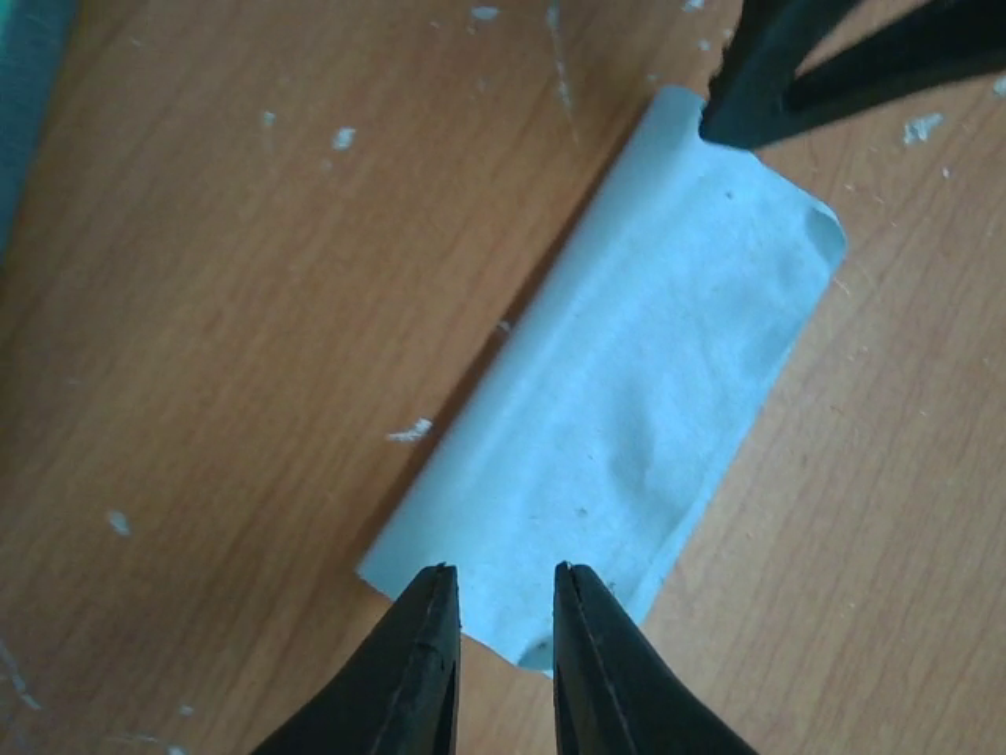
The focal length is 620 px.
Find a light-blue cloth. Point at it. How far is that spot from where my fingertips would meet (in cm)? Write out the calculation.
Where the fingertips would meet: pixel (506, 604), depth: about 9.5 cm
Light-blue cloth: pixel (588, 452), depth: about 15.2 cm
Forward = object depth - fingertip depth = 15.2 - 9.5 = 5.7 cm
Right of the fingertips: about 2.1 cm
Down from the fingertips: about -1.7 cm
Straight-line distance = sqrt(forward^2 + right^2 + down^2) = sqrt(5.7^2 + 2.1^2 + (-1.7)^2) = 6.3 cm
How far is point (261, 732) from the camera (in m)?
0.140
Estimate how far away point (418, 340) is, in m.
0.149
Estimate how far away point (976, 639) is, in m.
0.162
